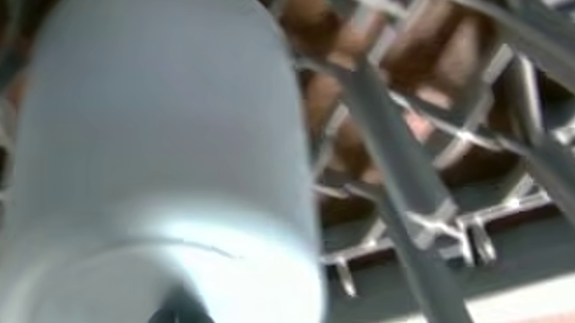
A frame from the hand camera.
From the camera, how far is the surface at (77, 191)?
About 8.4cm.
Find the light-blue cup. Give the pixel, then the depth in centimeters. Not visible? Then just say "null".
(147, 152), 8.7cm
